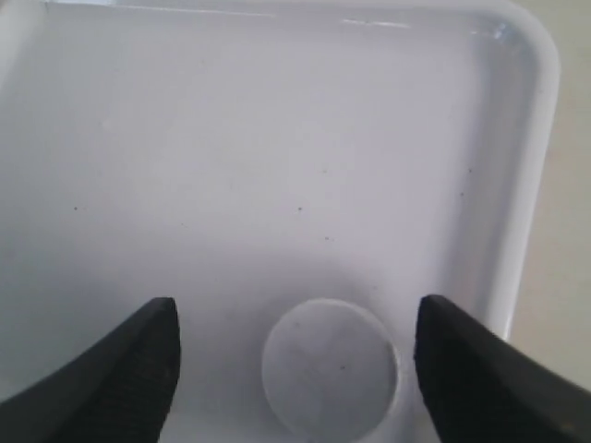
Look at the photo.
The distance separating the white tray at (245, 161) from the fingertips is 78 mm.
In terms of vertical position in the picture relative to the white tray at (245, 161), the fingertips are further down.
